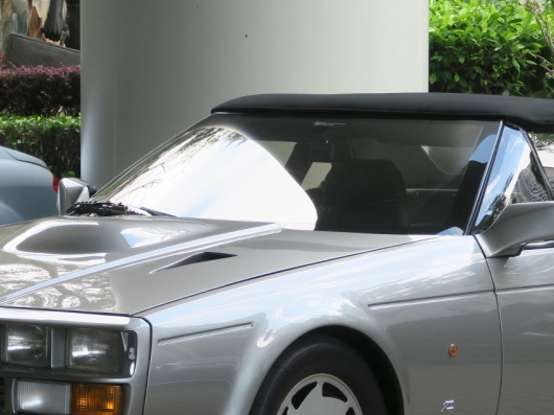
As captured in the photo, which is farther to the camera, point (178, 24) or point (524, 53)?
point (524, 53)

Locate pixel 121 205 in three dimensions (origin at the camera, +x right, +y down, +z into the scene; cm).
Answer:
(-57, -1, 746)

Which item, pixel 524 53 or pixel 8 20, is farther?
pixel 8 20

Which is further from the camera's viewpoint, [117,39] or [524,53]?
[524,53]

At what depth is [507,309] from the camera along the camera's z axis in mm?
6789

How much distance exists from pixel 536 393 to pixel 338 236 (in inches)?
34.1

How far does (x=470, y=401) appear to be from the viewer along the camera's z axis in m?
6.67

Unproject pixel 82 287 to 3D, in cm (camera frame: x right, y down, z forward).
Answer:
(-59, 24, 615)

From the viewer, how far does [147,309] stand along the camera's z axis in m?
5.93

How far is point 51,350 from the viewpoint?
5.88 metres

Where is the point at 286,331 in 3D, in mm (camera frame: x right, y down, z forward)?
(30, 375, 6111)

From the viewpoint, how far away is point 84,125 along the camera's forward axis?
1155 cm

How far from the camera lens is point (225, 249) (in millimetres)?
6615

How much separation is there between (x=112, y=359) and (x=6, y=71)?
15.8m

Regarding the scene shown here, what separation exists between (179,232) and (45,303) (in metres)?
0.97

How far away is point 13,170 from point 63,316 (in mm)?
3992

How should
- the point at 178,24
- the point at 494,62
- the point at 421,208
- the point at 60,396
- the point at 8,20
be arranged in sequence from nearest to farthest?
the point at 60,396 < the point at 421,208 < the point at 178,24 < the point at 494,62 < the point at 8,20

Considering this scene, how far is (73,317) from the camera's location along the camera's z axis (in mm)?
5893

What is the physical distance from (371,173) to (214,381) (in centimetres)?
140

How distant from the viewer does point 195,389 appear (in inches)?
234

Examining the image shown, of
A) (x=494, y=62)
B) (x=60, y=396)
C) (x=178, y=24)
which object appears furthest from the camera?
(x=494, y=62)

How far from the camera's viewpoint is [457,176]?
7019 millimetres

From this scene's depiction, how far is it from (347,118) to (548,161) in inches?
28.9
